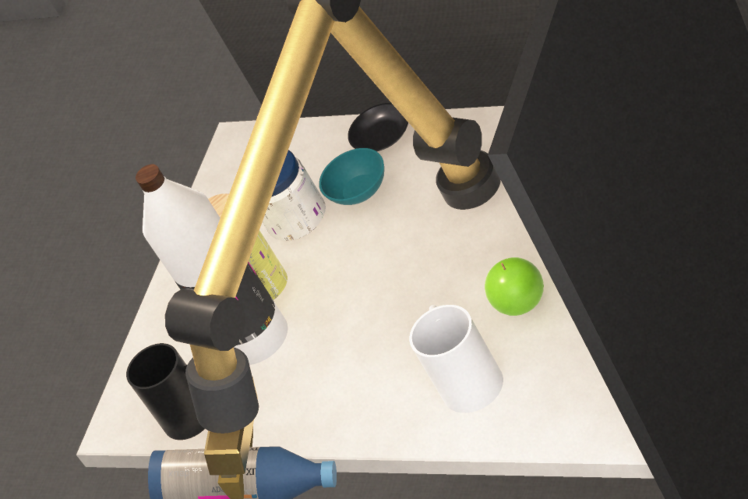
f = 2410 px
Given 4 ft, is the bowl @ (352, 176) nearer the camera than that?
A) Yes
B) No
B

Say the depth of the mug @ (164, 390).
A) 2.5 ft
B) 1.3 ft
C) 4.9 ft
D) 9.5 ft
D

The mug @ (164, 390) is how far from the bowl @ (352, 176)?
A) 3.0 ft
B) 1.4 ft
B

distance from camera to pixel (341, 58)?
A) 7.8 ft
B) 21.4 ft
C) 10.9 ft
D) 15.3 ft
C

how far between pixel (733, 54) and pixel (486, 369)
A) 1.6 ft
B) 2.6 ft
A

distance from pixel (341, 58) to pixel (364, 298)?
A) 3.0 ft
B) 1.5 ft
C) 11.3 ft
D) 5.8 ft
B

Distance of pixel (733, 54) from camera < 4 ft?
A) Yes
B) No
B

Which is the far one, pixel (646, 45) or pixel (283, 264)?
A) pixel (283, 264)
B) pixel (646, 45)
A

